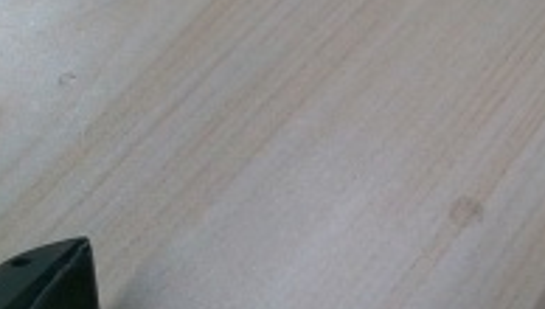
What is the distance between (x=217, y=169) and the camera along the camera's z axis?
0.402ft

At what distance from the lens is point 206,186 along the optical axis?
0.395ft

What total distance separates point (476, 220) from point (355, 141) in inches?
1.13

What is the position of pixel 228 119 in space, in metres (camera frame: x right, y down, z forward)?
(-0.009, -0.007, 0.129)

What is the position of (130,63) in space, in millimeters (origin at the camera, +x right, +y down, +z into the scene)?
(-31, -20, 139)

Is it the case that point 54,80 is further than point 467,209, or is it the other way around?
point 54,80

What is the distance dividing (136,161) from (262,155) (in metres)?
0.025

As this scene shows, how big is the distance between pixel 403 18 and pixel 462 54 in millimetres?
16

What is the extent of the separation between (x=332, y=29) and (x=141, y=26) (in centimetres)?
4.3

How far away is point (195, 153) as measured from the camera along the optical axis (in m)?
0.125

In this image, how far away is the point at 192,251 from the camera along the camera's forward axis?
11.3 centimetres

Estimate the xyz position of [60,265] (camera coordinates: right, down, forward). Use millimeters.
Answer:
(-27, 14, 79)

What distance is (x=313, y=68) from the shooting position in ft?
0.444

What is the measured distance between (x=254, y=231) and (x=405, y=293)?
3.0 centimetres

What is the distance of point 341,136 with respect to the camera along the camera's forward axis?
125mm

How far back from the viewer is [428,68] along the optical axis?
5.27 inches

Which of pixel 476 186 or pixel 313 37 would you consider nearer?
pixel 476 186

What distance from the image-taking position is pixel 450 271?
0.108 meters

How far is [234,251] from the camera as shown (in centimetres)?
11.3
